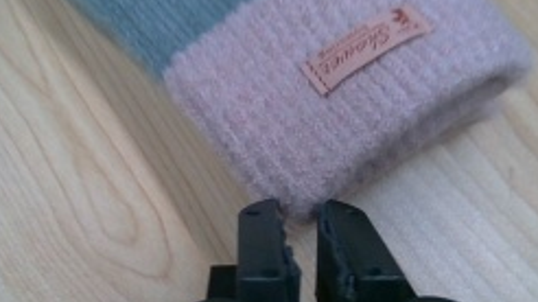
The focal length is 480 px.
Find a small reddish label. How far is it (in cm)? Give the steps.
Location: (399, 25)
Edge pixels: (310, 80), (419, 14)
Apparent span = sqrt((419 - 310)**2 + (80 - 14)**2) = 127 px
Real span ~ 3.1 cm
Distance from the camera = focal length * real span / apparent span = 480 * 3.1 / 127 = 11.7 cm
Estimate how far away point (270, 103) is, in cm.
10.7
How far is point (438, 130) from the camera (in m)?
0.12
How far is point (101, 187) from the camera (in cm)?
13.6
